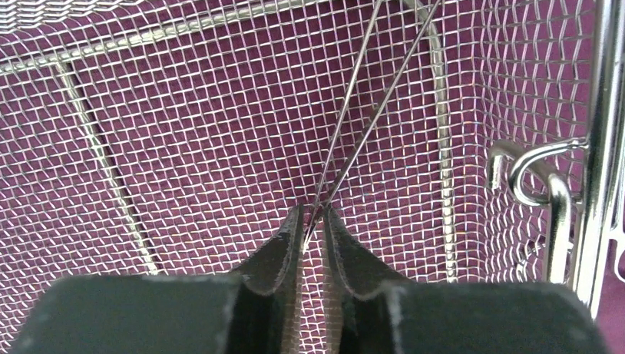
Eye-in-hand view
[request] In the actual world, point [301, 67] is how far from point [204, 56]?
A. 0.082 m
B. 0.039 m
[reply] B
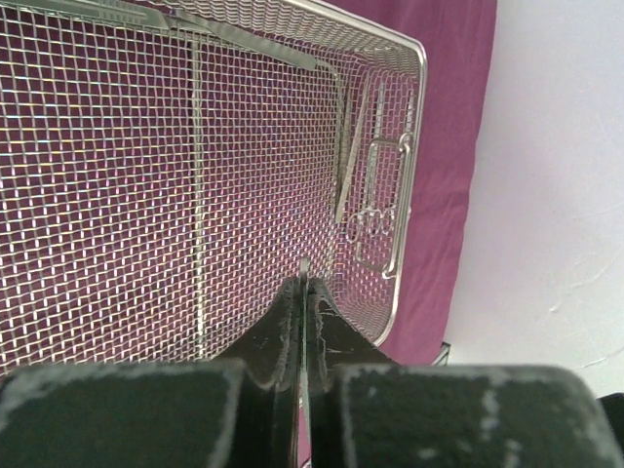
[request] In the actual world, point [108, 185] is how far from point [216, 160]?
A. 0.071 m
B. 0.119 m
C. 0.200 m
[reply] A
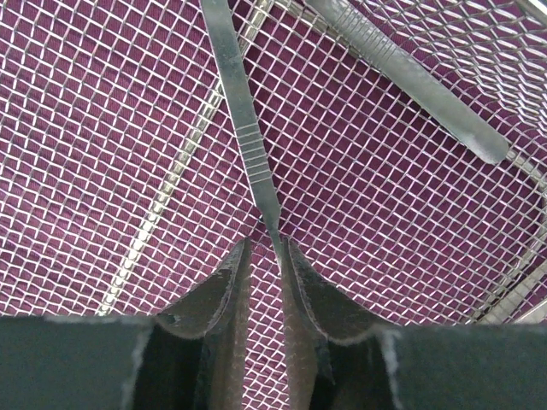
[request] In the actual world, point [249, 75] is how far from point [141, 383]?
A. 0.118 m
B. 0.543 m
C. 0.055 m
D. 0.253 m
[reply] A
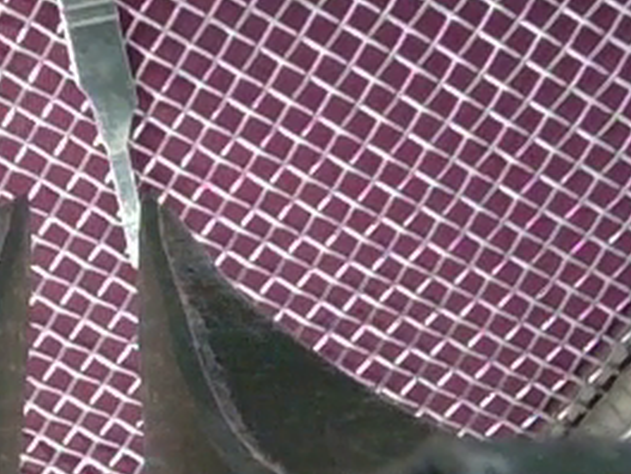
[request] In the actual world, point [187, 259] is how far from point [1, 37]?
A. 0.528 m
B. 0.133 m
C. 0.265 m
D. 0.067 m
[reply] D
